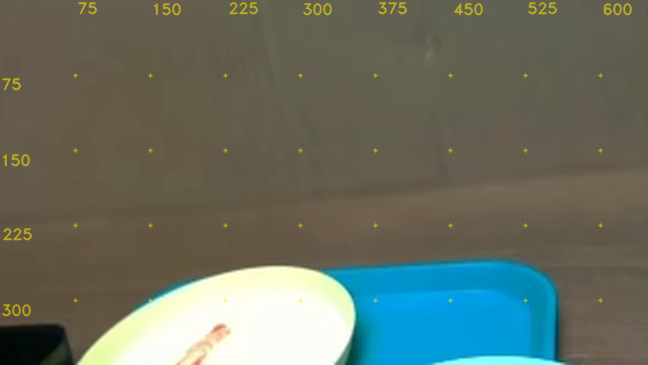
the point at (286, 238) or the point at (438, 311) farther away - The point at (286, 238)
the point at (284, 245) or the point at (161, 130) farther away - The point at (161, 130)
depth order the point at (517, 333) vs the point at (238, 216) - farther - The point at (238, 216)
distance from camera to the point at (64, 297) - 0.62 metres
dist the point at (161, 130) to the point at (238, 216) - 0.12 metres
